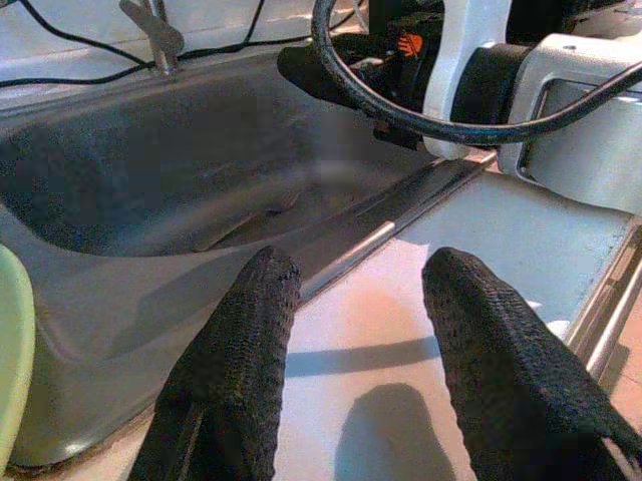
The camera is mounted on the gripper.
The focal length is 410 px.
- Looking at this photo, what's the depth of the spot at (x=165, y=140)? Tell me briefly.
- I'd estimate 46.9 centimeters.
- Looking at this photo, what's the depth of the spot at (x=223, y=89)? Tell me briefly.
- I'd estimate 50.4 centimeters.
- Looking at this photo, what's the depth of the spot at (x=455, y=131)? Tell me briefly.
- I'd estimate 11.8 centimeters.
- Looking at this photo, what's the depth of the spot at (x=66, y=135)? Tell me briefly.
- I'd estimate 39.1 centimeters.
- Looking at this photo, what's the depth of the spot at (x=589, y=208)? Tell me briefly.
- I'd estimate 17.7 centimeters.
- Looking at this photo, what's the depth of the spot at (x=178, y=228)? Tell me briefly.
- I'd estimate 49.9 centimeters.
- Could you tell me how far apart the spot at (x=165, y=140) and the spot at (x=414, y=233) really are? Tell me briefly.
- About 38.8 centimeters, straight-line.
